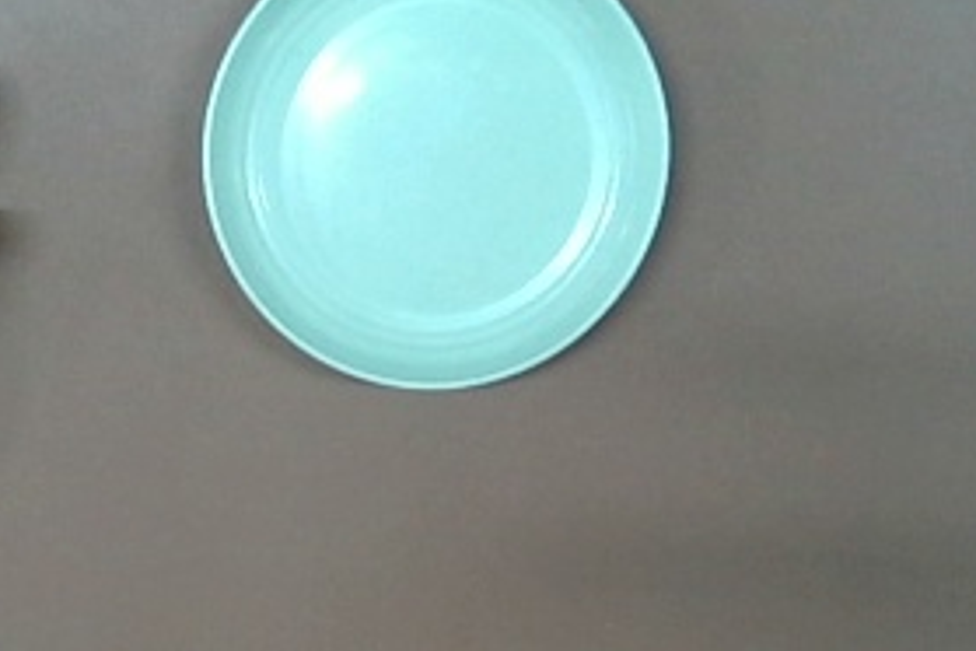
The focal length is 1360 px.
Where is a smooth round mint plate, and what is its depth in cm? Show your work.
Location: (442, 113)
Edge pixels: (204, 152), (669, 152)
Size in the image = 669 − 204 = 465 px
Real size ≈ 19.8 cm
Distance = focal length × real size ÷ size in the image = 1360 × 19.8 ÷ 465 = 57.9 cm
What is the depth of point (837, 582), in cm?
63.0
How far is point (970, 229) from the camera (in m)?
0.59
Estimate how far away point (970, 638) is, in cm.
63.1
